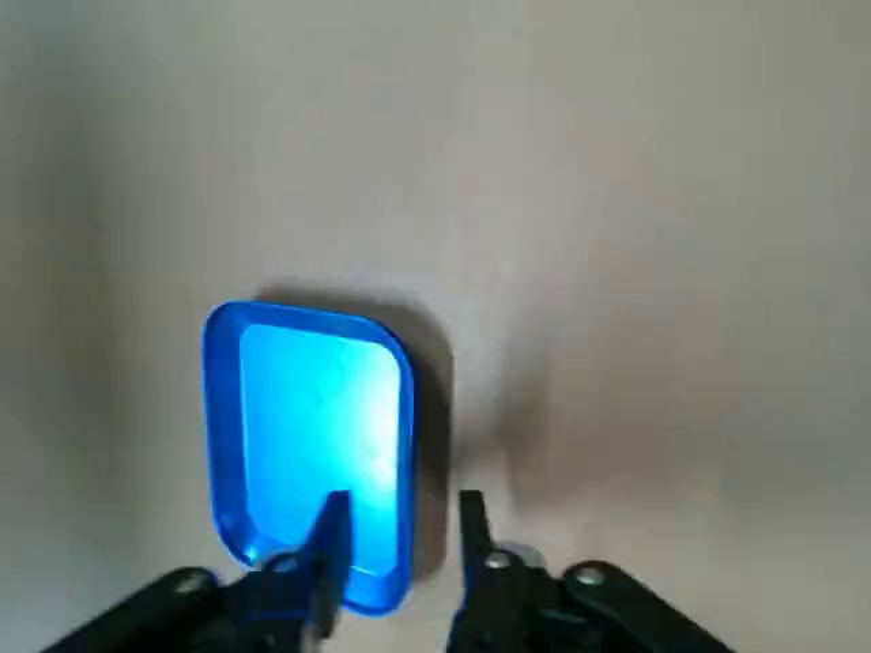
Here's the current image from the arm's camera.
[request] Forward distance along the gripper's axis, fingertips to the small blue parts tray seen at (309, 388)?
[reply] around 1.1 inches
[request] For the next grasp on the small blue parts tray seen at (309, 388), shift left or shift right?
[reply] left
